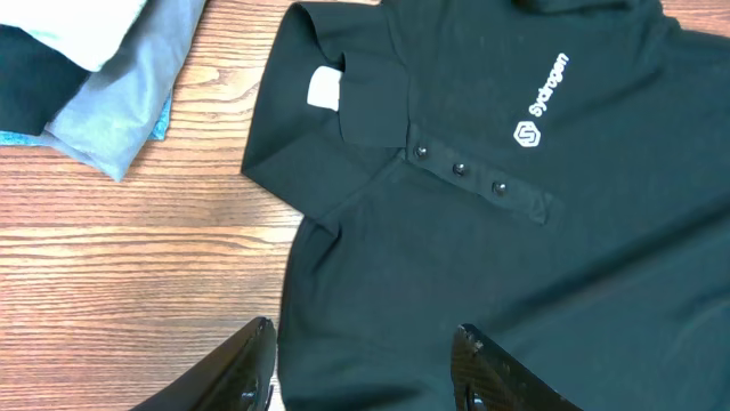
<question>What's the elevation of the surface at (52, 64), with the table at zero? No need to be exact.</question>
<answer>80 mm.</answer>
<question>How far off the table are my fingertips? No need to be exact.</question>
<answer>208 mm.</answer>
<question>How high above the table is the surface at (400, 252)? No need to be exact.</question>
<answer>26 mm.</answer>
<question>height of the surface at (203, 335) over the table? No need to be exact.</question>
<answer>0 mm.</answer>
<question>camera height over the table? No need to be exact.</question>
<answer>301 mm.</answer>
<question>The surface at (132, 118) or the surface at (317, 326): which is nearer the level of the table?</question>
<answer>The surface at (317, 326).</answer>
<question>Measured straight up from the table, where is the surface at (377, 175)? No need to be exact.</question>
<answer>18 mm.</answer>
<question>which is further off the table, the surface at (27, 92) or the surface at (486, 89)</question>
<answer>The surface at (27, 92).</answer>
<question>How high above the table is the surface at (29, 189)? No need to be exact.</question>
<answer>0 mm.</answer>
